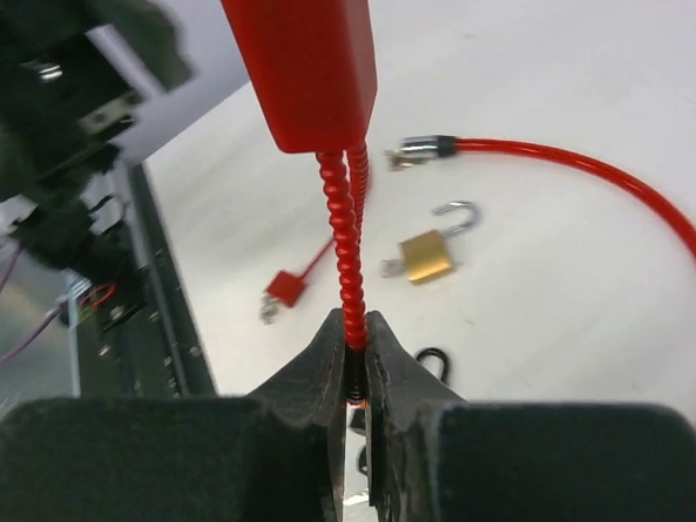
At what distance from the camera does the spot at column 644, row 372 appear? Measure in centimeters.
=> Approximately 31.3 centimeters.
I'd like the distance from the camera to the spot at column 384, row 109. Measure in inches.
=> 23.6 inches from the camera.
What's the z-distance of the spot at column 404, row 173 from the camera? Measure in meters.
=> I'd say 0.519 meters.
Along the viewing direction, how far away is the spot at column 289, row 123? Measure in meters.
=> 0.081 meters, roughly.
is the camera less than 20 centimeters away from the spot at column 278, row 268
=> no
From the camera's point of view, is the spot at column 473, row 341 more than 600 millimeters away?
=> no
